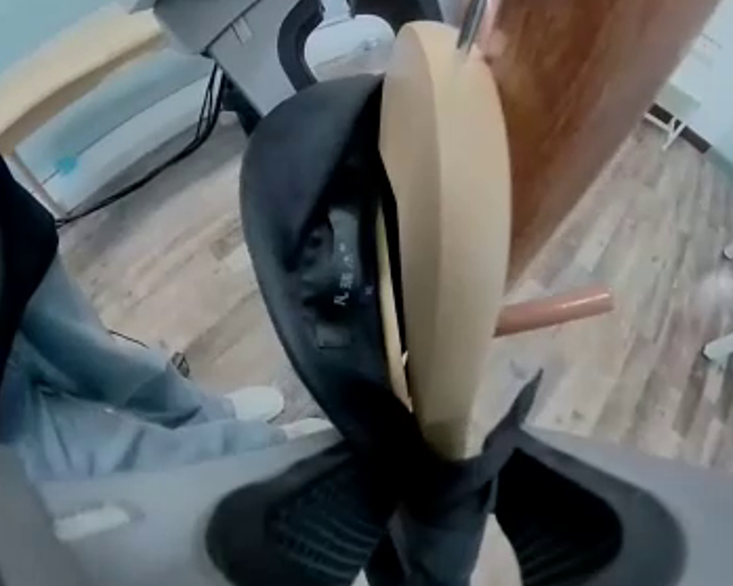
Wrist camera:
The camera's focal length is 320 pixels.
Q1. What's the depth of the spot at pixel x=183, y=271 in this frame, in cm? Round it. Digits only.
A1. 123

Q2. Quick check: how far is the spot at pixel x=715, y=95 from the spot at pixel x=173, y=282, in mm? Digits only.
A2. 3393

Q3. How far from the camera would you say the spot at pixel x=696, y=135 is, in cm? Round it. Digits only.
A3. 142

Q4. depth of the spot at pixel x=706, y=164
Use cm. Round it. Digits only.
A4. 141

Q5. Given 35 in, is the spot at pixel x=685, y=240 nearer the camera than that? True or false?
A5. false

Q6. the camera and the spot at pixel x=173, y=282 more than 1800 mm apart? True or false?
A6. false

